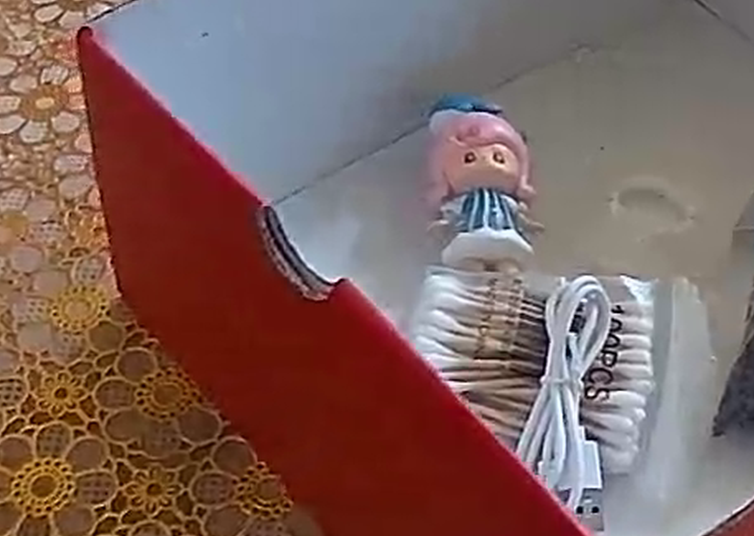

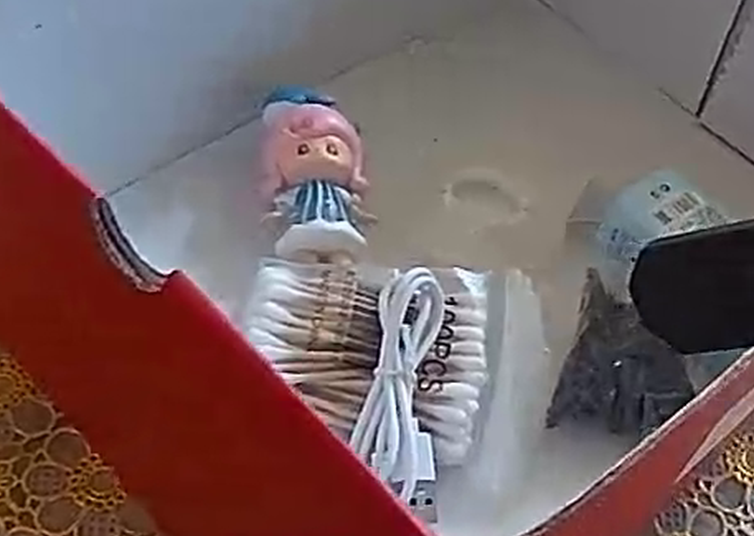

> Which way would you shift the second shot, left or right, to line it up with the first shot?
right
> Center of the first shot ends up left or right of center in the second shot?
left
